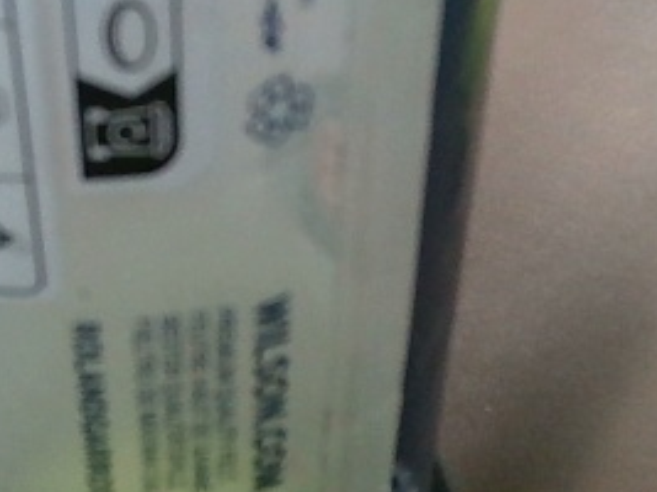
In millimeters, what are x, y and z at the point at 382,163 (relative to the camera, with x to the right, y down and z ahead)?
(4, -7, 76)

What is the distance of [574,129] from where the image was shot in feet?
1.040

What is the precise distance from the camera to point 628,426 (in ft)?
0.800

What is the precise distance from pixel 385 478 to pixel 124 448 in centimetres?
2.8

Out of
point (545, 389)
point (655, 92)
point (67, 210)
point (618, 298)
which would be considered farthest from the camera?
point (655, 92)

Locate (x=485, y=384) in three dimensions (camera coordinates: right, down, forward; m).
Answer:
(0.038, 0.034, 0.247)

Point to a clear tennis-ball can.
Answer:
(87, 35)

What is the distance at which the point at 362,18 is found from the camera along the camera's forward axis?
68 millimetres

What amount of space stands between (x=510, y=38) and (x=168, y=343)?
0.961ft

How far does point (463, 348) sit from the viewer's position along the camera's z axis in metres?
0.254

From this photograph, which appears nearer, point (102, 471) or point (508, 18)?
point (102, 471)

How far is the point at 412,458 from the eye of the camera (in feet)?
0.328

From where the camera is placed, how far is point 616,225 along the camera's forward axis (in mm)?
289

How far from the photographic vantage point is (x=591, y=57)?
34.4 centimetres

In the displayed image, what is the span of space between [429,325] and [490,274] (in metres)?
0.185

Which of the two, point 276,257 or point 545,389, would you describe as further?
point 545,389

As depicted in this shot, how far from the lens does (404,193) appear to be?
0.079 m

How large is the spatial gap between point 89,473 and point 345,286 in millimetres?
27
